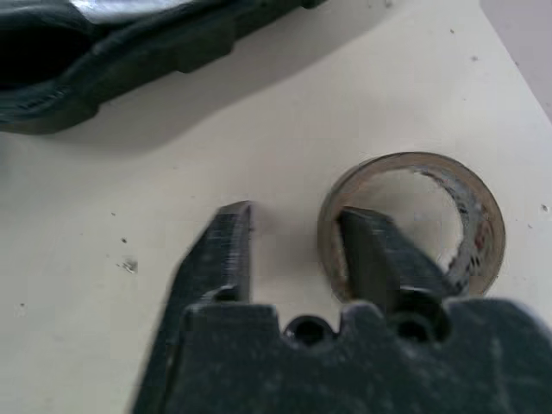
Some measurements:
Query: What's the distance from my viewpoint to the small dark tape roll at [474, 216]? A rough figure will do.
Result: 0.11 metres
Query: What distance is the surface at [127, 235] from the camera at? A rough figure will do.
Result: 0.10 metres
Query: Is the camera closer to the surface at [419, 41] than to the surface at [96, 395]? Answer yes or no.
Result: no
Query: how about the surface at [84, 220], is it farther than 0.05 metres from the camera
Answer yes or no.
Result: yes
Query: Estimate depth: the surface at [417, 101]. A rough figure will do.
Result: 0.12 metres
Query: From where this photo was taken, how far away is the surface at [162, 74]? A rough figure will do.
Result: 0.10 metres
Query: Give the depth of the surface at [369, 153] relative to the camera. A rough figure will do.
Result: 0.11 metres
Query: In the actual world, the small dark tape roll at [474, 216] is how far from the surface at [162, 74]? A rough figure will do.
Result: 0.10 metres
